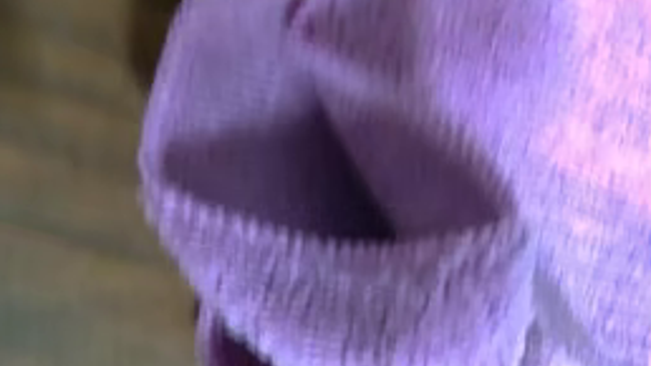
The spot at (584, 66) is farther from the camera than the spot at (377, 271) by 2.5 inches.
The spot at (614, 218) is farther from the camera than the spot at (268, 195) by 2.6 inches.
The spot at (114, 266) is farther from the camera than the spot at (198, 36) by 0.9 inches.
